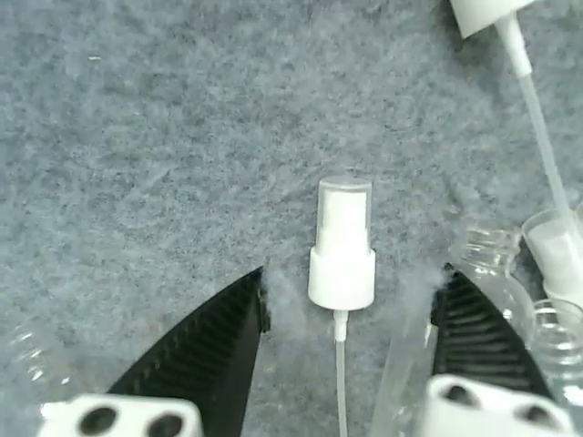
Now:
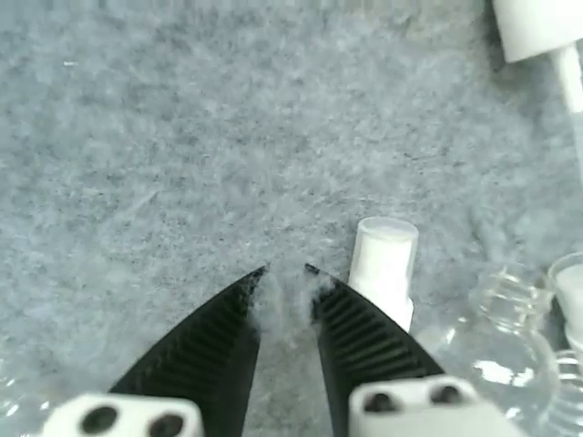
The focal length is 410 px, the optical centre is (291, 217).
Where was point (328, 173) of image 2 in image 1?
[318, 146]
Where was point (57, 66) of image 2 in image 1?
[84, 61]
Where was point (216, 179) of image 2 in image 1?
[221, 156]
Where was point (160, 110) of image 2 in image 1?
[171, 96]
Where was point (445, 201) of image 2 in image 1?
[423, 167]
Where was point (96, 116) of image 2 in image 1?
[116, 104]
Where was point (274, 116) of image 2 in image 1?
[270, 98]
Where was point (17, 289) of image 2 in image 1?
[43, 267]
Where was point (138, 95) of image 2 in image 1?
[153, 83]
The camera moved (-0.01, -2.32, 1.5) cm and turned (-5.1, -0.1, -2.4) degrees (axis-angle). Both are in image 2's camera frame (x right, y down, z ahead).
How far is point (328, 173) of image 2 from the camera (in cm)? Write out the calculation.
In image 1: (318, 146)
Lens distortion: small
Corrected for the turn = (318, 146) rotated by (5.1, 0.1, 2.4) degrees = (323, 109)
Shift in y = 109 − 173 = -64 px
Pixels from centre = 109 − 217 = -108 px
Depth = (focal length × move down − pixels from centre × move ahead) / shift = (410 × (-2.32) − (-108) × 1.5) / (-64) = (-951.2 − (-162)) / (-64) = -789.2 / (-64) = 12.3 cm
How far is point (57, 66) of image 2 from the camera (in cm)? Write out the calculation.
In image 1: (84, 61)
Lens distortion: small
Corrected for the turn = (84, 61) rotated by (5.1, 0.1, 2.4) degrees = (84, 9)
Shift in y = 9 − 66 = -57 px
Pixels from centre = 9 − 217 = -208 px
Depth = (focal length × move down − pixels from centre × move ahead) / shift = (410 × (-2.32) − (-208) × 1.5) / (-57) = (-951.2 − (-312)) / (-57) = -639.2 / (-57) = 11.2 cm
